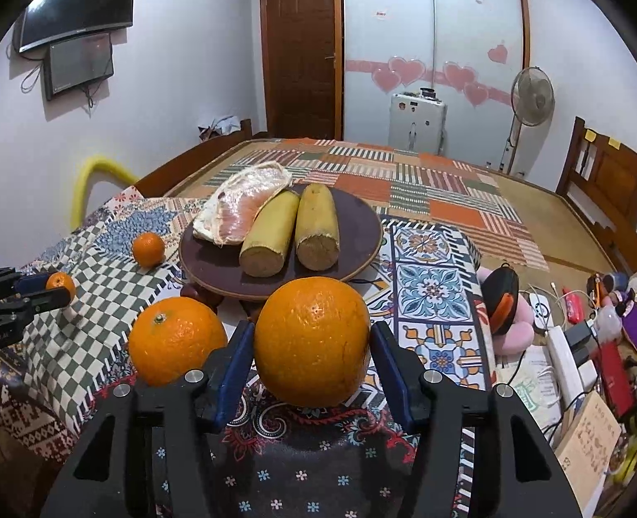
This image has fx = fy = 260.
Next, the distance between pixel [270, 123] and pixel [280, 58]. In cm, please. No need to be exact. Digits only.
79

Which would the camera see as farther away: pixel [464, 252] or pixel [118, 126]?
pixel [118, 126]

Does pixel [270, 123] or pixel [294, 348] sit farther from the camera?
pixel [270, 123]

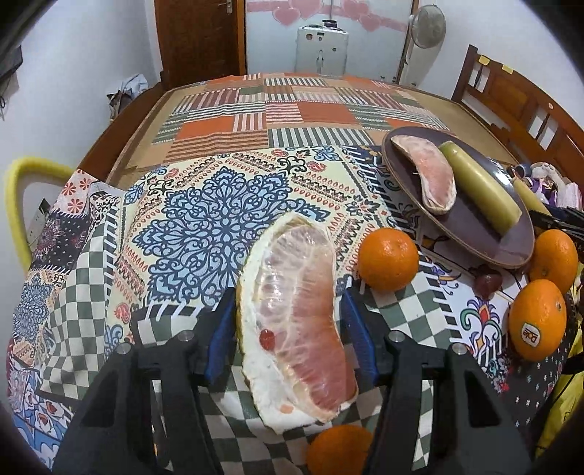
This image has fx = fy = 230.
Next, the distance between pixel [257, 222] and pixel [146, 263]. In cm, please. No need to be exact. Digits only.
8

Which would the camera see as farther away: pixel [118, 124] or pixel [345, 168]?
pixel [118, 124]

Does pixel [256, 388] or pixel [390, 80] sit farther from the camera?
pixel [390, 80]

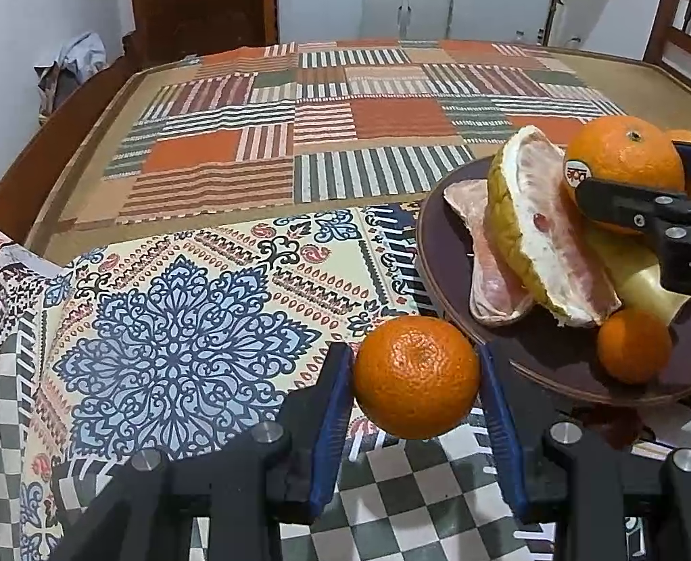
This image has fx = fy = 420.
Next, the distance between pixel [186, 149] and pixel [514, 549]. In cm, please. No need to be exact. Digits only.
74

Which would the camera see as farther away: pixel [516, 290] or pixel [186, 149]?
pixel [186, 149]

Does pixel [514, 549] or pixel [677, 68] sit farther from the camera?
pixel [677, 68]

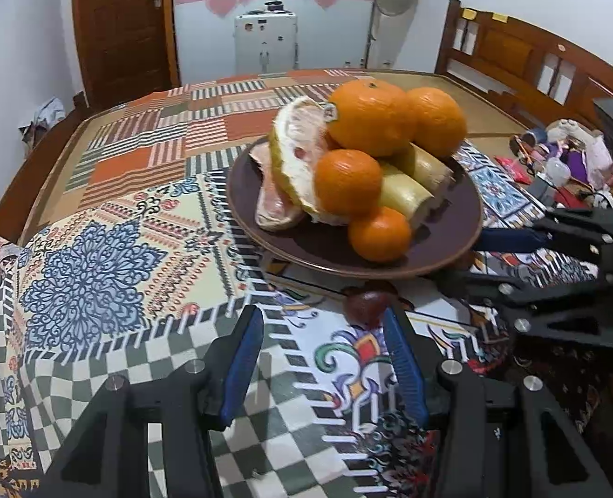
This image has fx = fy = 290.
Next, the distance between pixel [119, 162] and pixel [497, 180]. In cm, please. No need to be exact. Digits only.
80

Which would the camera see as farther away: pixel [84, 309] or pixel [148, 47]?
pixel [148, 47]

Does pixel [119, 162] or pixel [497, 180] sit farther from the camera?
pixel [119, 162]

